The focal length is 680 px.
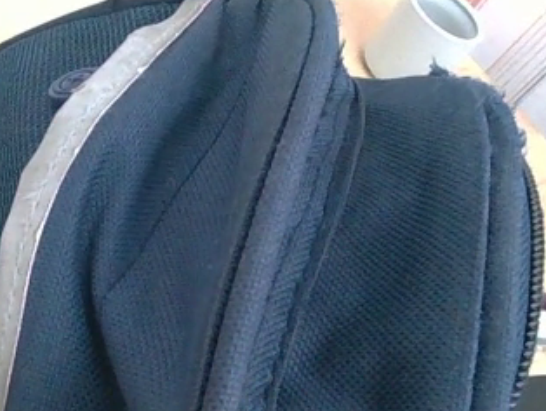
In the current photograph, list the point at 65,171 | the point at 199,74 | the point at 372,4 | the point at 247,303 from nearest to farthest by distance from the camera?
the point at 247,303 → the point at 65,171 → the point at 199,74 → the point at 372,4

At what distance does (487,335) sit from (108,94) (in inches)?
2.87

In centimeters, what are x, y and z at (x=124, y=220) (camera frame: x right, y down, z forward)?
(-2.5, 0.3, 11.4)

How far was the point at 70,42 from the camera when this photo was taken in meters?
0.16

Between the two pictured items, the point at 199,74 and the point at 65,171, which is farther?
the point at 199,74

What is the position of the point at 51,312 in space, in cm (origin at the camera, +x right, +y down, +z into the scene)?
(-3.6, 1.7, 10.5)

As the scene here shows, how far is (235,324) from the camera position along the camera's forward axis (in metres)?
0.08

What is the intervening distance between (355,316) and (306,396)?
0.02 meters

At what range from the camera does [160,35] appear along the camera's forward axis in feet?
0.44

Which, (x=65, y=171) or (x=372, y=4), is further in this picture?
(x=372, y=4)

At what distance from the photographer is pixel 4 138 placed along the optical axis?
147 mm

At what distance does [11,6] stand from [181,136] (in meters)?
0.40

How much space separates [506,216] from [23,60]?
112 mm

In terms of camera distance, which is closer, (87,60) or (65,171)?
(65,171)

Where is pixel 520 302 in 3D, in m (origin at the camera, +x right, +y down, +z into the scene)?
(0.037, 0.015, 0.105)

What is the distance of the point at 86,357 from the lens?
0.351 feet

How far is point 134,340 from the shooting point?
0.331ft

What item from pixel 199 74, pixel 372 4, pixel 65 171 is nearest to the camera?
pixel 65 171

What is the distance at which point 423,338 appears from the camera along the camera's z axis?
0.337 ft

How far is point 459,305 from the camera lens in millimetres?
104

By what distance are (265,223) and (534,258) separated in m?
0.05

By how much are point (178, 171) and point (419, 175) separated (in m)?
0.04

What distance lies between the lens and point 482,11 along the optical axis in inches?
31.03
